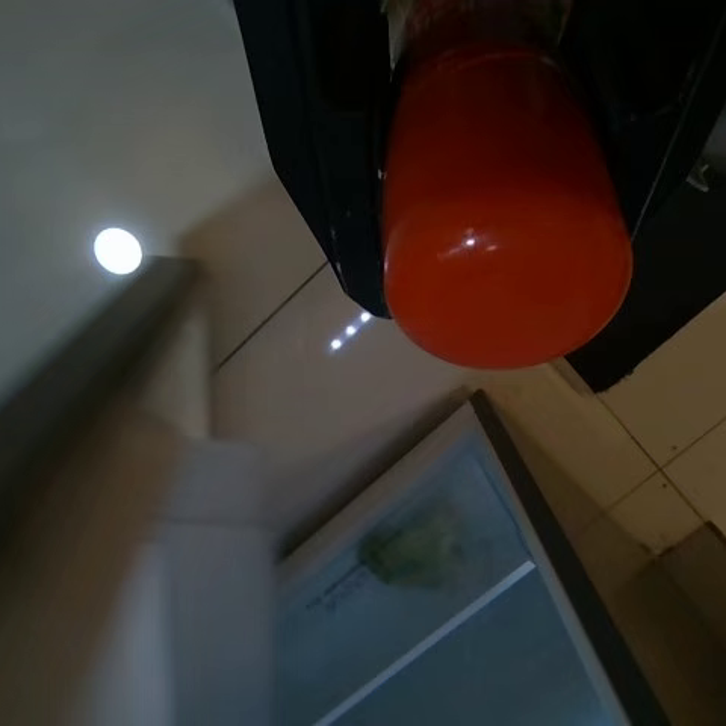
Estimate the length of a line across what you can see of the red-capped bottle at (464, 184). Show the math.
Actual size ≈ 2.4 cm
Edges: (383, 184), (613, 184)
Size in the image = 613 − 383 = 230 px
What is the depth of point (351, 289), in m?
0.085
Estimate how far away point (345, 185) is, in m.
0.070
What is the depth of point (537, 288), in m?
0.060
